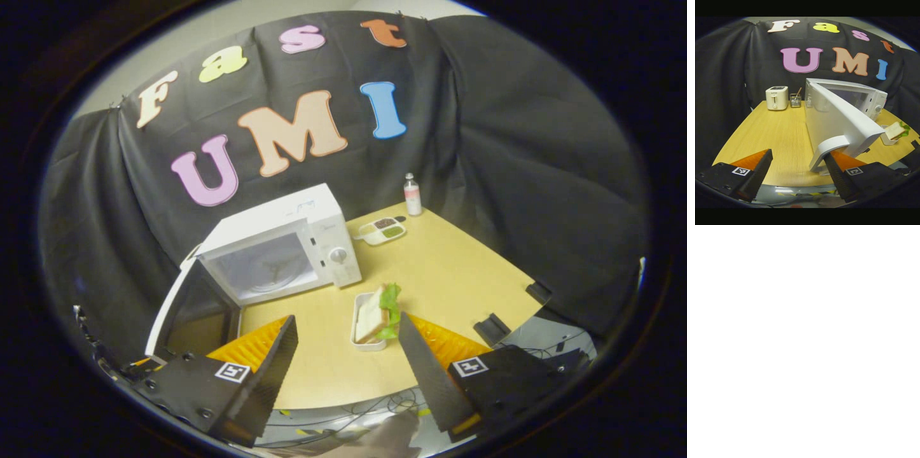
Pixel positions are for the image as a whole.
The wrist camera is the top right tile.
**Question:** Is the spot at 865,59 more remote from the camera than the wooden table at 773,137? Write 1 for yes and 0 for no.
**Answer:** 1

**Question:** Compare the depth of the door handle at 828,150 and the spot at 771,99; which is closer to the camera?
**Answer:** The door handle at 828,150.

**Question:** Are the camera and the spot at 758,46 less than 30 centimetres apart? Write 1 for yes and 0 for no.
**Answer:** 0

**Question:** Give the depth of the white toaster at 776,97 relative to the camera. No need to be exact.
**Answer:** 55 centimetres.

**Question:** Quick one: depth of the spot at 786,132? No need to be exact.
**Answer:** 41 centimetres.

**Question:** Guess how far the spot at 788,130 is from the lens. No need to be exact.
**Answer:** 42 centimetres.

